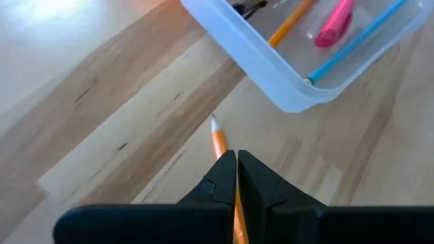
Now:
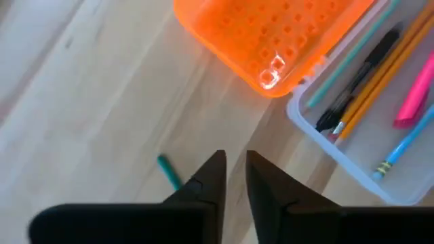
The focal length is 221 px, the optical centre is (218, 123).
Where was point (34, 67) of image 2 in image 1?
out of view
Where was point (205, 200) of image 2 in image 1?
on the gripper
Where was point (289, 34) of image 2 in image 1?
out of view
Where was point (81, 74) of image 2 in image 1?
out of view
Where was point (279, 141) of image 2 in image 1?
[150, 38]
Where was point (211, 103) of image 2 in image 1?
out of view
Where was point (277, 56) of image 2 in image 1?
out of view
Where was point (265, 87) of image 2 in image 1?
out of view
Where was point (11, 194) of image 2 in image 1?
out of view
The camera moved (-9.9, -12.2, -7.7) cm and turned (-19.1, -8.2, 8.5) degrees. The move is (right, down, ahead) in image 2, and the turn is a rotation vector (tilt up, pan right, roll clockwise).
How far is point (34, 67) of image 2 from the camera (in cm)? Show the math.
Match in image 1: out of view, so can't triangulate
Depth by eye ≈ 21.9 cm
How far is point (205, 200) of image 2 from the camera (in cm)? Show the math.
Match in image 1: it moves with the camera, so can't triangulate
Depth by eye ≈ 6.0 cm
